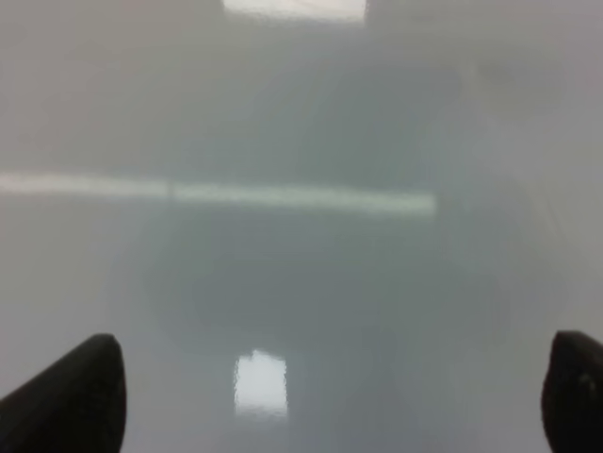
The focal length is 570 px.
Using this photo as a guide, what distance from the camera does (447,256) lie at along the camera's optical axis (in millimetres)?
376

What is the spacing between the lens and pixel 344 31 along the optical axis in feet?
1.421

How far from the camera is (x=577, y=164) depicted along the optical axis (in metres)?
0.408

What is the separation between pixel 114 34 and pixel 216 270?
0.196 m

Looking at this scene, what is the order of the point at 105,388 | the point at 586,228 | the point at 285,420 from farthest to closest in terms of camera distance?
the point at 586,228
the point at 285,420
the point at 105,388

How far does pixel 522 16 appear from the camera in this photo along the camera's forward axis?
1.444 ft

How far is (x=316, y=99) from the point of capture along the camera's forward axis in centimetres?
41.4

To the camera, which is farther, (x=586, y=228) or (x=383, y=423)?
(x=586, y=228)

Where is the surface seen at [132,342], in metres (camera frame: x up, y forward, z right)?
(-0.071, 0.343, -0.100)

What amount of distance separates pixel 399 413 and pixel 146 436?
0.473ft

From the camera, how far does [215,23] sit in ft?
1.415

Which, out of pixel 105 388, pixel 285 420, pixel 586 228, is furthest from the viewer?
pixel 586 228

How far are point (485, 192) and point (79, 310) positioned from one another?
27.4cm

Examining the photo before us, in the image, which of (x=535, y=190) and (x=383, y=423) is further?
(x=535, y=190)

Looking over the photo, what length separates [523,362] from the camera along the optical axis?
354mm

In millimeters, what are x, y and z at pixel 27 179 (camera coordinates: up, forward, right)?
(28, 379, -179)

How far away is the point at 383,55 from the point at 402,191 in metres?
0.108

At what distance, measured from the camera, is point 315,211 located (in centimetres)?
38.5

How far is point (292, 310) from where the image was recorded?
1.169 feet

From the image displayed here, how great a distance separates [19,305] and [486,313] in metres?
0.286

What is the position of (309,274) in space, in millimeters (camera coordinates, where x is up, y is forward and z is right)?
(-33, 366, 6)

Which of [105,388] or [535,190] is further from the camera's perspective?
[535,190]

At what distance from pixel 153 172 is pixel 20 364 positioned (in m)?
0.142
